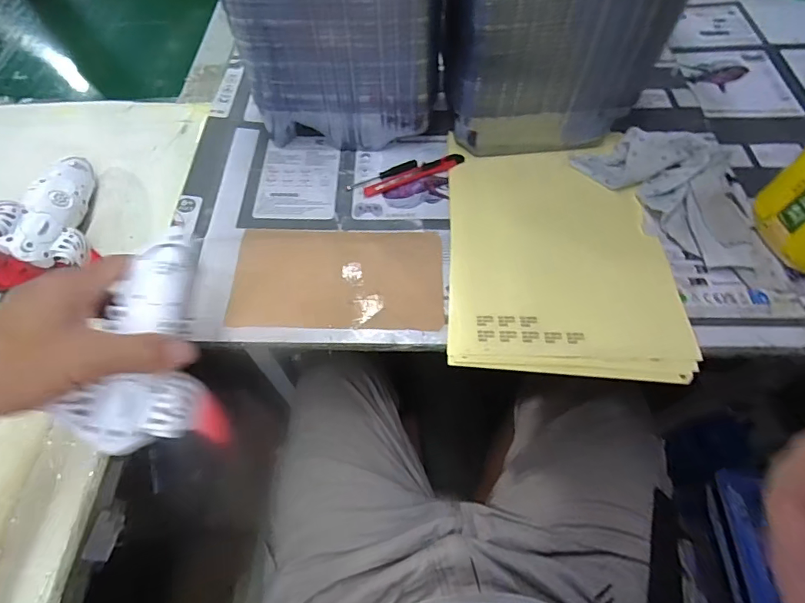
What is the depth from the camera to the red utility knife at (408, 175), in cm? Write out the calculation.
Edges: (363, 192), (464, 157)
Physical size across the line of sight ~ 12.2 cm
Size in the image = sqrt((464 - 363)**2 + (192 - 157)**2) = 107 px
Focal length ~ 460 px
Distance from the camera = focal length * physical size / size in the image = 460 * 12.2 / 107 = 52.4 cm
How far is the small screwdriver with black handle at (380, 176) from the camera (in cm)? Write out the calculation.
Edges: (346, 189), (417, 162)
Physical size across the line of sight ~ 8.7 cm
Size in the image = sqrt((417 - 346)**2 + (189 - 162)**2) = 76 px
Distance from the camera = focal length * physical size / size in the image = 460 * 8.7 / 76 = 52.7 cm
